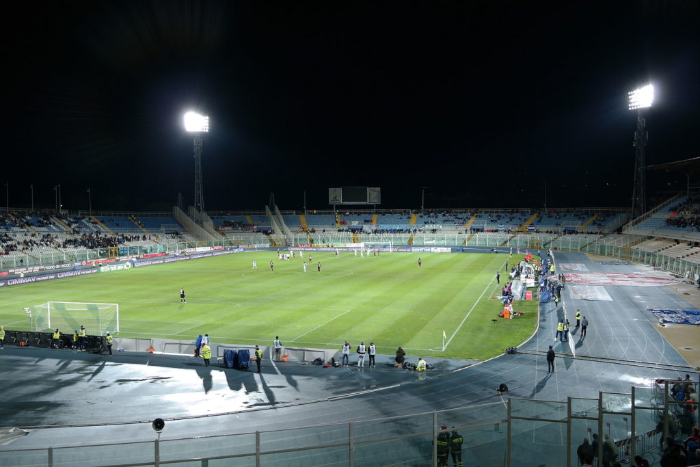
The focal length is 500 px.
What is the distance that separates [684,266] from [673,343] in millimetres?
21992

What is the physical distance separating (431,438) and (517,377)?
300 inches

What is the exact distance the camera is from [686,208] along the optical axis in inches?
2173

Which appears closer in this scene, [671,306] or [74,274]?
[671,306]

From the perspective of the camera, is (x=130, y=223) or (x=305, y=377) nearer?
(x=305, y=377)

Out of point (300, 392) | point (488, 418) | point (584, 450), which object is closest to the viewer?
point (584, 450)

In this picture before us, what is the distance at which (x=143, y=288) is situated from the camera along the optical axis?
131ft

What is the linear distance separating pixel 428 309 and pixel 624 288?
1671 centimetres

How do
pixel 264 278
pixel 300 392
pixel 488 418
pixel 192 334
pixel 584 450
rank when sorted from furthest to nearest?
pixel 264 278 → pixel 192 334 → pixel 300 392 → pixel 488 418 → pixel 584 450

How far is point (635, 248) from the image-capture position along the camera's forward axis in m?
57.4

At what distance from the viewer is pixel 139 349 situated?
71.7 feet

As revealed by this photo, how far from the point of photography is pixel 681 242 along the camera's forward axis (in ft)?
164

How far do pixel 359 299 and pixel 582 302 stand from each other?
14.5m

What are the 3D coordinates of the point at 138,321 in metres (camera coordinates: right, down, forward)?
(-11.80, 4.92, 27.89)

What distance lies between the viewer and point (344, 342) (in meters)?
21.6

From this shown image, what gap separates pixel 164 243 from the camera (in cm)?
6838

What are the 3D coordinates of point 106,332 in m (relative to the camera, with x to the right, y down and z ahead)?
(-12.12, 4.93, 24.86)

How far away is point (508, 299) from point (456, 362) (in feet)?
34.3

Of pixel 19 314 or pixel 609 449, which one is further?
pixel 19 314

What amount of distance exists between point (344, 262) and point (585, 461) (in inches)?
2004

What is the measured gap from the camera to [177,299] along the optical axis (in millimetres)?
34688

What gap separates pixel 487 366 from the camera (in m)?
19.4

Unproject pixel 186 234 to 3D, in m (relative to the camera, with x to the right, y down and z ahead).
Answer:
(-25.66, 0.11, 78.69)
